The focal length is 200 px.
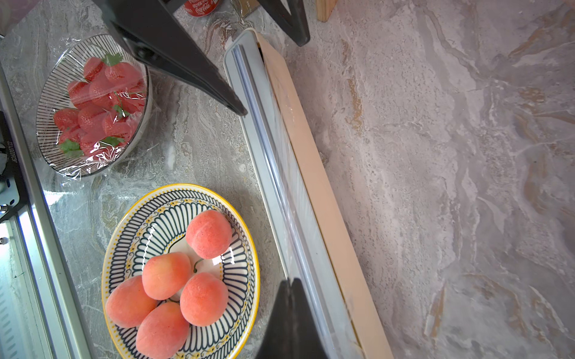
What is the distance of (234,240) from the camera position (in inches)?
9.93

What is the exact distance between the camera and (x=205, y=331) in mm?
246

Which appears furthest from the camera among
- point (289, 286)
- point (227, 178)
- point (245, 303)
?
point (227, 178)

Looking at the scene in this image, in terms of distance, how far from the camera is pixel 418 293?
0.21 m

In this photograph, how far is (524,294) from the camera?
0.20 m

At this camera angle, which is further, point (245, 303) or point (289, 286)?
point (245, 303)

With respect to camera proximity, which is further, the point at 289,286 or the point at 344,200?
the point at 344,200

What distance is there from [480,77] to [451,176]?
0.11m

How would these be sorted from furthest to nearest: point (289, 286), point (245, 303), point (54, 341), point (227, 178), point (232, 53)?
point (54, 341), point (227, 178), point (245, 303), point (232, 53), point (289, 286)

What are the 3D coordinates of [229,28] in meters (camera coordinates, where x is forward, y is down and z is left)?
(0.304, -0.214, 0.089)

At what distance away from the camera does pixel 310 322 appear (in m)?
0.07

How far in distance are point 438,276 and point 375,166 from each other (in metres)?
0.12

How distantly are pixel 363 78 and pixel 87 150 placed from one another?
1.241 feet

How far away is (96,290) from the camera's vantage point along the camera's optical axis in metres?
0.30

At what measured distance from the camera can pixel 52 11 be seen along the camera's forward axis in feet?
1.30

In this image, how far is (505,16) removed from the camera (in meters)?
0.23

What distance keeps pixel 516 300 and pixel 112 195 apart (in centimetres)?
51.2

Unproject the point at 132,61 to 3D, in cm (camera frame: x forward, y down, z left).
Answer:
(28.2, -15.4, 21.7)

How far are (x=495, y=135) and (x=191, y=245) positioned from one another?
0.35 m

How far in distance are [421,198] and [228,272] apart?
0.24 m

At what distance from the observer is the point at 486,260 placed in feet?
0.68

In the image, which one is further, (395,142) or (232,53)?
(395,142)

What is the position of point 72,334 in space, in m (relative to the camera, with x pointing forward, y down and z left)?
(0.300, 0.211, 0.314)
